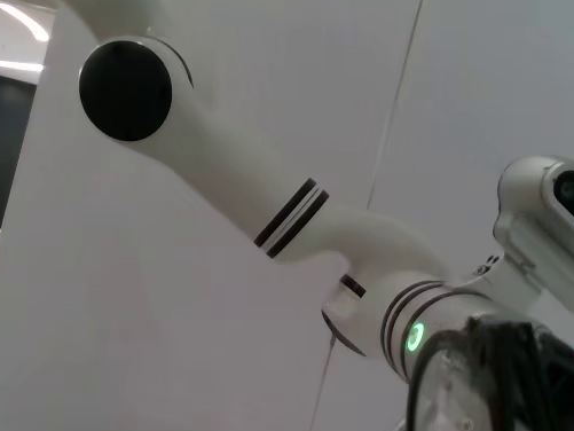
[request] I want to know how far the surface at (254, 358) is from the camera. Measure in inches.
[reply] 28.6 inches.
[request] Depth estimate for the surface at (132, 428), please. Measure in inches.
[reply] 28.3 inches.
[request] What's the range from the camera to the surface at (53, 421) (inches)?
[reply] 28.1 inches.
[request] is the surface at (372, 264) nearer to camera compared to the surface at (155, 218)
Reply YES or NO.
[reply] YES.
